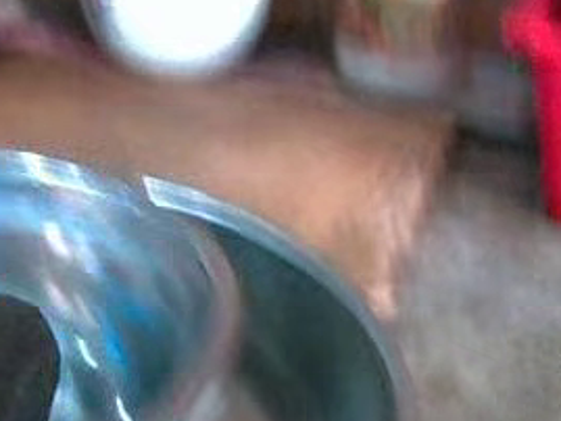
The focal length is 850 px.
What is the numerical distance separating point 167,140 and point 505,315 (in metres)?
0.18

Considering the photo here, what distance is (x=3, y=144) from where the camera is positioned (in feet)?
1.21

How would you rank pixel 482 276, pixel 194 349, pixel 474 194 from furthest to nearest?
pixel 474 194, pixel 482 276, pixel 194 349

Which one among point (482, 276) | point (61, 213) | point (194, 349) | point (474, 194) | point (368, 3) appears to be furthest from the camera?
point (368, 3)

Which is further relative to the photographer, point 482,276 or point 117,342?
point 482,276

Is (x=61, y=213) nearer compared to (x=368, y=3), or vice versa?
(x=61, y=213)

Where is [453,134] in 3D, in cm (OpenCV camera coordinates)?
(8.5, -3.7, 42.7)

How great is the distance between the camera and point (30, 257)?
8.58 inches

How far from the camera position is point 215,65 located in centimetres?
49.7

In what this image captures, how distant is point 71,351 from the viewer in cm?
20.7

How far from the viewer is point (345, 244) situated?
300 millimetres

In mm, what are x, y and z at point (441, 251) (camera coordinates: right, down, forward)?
(59, 16, 317)

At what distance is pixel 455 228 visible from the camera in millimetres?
335

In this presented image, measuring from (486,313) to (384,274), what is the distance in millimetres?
35

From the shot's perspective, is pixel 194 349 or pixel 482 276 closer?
pixel 194 349

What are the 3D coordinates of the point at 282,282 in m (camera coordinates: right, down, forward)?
(0.000, 0.018, 0.206)

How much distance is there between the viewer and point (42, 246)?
0.22 m

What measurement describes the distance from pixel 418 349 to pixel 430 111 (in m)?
0.22

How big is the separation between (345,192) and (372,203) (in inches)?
0.51

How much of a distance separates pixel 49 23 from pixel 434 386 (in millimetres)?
399

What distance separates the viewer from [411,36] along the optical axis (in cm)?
46.2

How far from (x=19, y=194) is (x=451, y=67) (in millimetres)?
311

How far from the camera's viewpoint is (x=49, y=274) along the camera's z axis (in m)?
0.22
